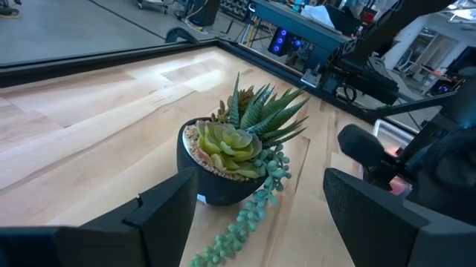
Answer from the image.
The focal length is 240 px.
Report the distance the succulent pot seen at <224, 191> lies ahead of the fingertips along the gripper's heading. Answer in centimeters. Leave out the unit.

9.1

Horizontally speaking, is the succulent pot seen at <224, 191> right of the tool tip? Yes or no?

no

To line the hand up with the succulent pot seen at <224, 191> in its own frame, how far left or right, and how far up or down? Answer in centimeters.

left by 2.5, then down by 6.7

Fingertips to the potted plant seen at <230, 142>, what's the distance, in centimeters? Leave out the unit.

10.9

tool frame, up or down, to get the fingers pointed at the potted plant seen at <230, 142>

down

